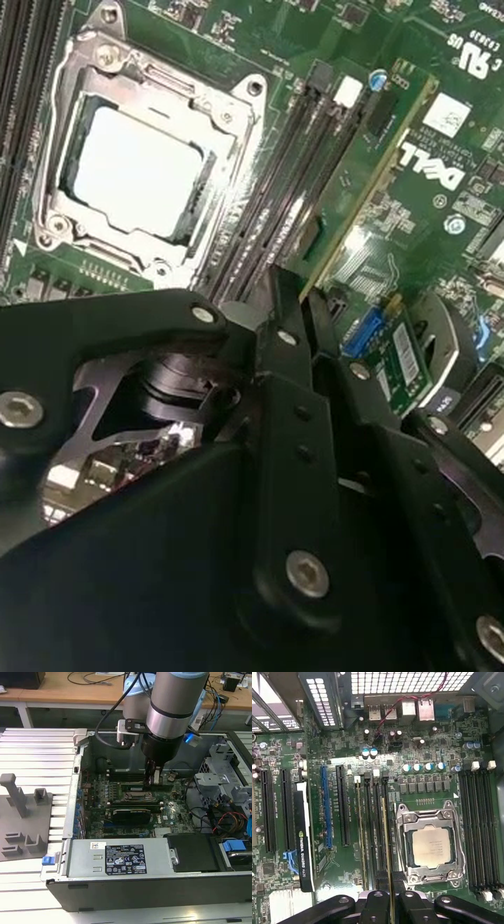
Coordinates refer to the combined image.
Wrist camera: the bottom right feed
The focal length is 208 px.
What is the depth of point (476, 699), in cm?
23.2
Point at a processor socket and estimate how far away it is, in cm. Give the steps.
Location: (431, 848)
Edge pixels: (427, 810), (432, 882)
Apparent span = √((432 − 427)² + (882 − 810)²) = 72 px
Actual span ≈ 8.3 cm
Distance = focal length × actual span ÷ apparent span = 208 × 8.3 ÷ 72 = 24.0 cm
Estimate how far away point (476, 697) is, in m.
0.23
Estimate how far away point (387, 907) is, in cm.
9.9
